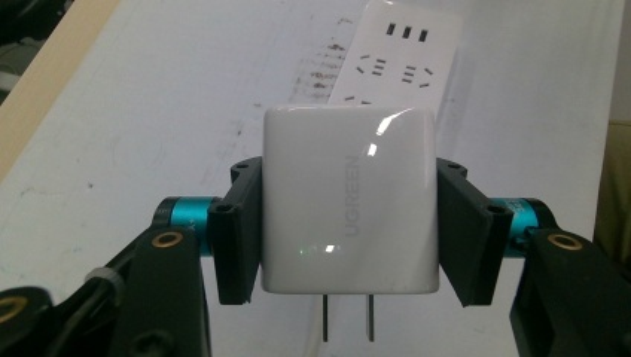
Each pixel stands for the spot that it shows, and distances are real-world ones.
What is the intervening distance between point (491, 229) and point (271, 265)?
0.057 meters

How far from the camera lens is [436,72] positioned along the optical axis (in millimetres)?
262

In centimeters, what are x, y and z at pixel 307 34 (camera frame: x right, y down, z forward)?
(-0.8, -14.4, 32.4)

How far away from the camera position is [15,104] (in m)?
0.343

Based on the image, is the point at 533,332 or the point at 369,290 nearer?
the point at 533,332

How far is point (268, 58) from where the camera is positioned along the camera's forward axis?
320 mm

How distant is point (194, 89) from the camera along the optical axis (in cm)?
31.9

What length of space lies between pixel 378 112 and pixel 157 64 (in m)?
0.319

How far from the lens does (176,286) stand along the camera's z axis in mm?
59

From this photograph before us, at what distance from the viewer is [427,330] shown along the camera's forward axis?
0.228m

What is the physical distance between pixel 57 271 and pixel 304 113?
30.2 centimetres

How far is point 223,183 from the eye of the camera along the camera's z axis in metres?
0.284

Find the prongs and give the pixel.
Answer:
[325, 319]

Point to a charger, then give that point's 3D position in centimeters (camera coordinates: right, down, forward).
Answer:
[350,197], at (1.0, 0.5, 9.2)

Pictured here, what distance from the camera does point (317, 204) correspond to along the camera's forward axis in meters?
0.093

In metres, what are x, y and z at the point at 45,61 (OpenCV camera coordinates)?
(-0.301, -0.130, 0.356)

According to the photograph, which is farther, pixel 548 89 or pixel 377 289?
pixel 548 89
